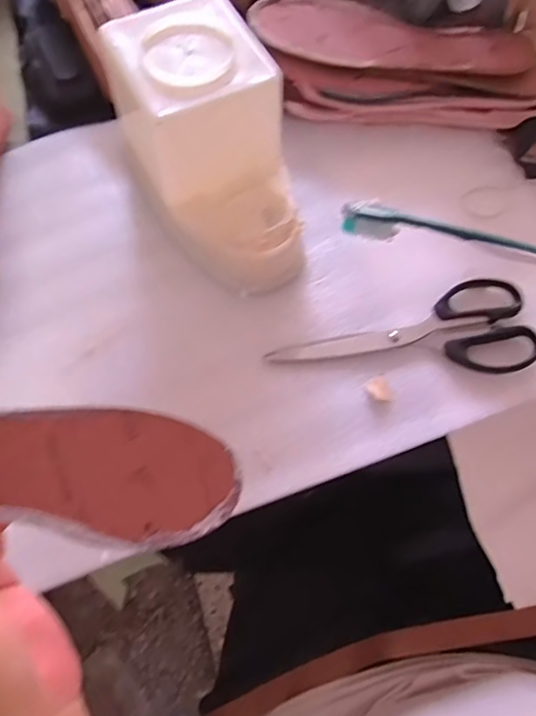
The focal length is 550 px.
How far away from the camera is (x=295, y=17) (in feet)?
1.668

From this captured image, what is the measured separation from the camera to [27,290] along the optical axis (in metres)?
0.444

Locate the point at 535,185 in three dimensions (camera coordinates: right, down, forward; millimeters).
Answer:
(240, -154, 494)

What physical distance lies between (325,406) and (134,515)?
16.0cm

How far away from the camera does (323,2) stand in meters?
0.517

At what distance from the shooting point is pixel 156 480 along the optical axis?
0.295m

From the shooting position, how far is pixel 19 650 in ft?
0.730

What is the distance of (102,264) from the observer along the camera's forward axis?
1.487 ft

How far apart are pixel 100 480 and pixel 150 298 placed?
191mm

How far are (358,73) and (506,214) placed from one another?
0.179 meters

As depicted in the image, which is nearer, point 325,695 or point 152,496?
point 152,496

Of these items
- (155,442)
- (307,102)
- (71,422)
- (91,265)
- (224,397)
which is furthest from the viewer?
(307,102)

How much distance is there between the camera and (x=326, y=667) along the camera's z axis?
0.431m

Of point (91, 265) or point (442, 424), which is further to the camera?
point (91, 265)

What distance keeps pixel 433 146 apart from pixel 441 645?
1.421ft

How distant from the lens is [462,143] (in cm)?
51.3

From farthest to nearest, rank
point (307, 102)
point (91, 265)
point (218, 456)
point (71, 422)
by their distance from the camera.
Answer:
point (307, 102)
point (91, 265)
point (218, 456)
point (71, 422)

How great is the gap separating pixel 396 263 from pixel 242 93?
0.172 meters

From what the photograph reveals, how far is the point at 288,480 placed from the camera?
37.0cm

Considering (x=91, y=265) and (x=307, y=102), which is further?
(x=307, y=102)

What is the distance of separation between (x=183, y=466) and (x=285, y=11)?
435 millimetres

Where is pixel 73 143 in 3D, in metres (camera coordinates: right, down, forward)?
(-0.176, -0.193, 0.500)

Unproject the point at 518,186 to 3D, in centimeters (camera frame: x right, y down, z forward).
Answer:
(22.6, -15.4, 49.7)
